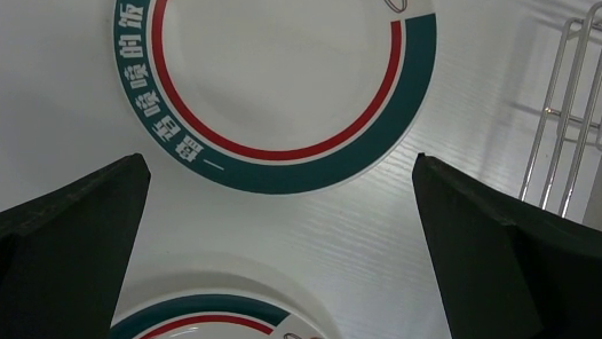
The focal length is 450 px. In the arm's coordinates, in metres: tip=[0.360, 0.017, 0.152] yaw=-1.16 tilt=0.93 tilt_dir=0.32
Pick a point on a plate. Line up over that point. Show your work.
Plate: at (275, 22)
Where the gripper would land: (260, 151)
Gap right in the image: about 0.010 m
Gap up in the image: about 0.083 m
Image right, in the arm's axes = (cos(yaw), sin(yaw)) = (cos(-1.16), sin(-1.16)) = (0.399, -0.917)
Image up, in the arm's axes = (-sin(yaw), cos(yaw)) = (0.917, 0.399)
Move = gap right * image right + gap up * image up = 0.010 * (0.399, -0.917) + 0.083 * (0.917, 0.399) = (0.080, 0.024) m
New position = tip + move = (0.360, 0.017) + (0.080, 0.024) = (0.440, 0.041) m
Distance to move = sqrt(0.080^2 + 0.024^2) = 0.084 m
Lined up already (within 0.02 m)? 0.084 >= 0.02, so no
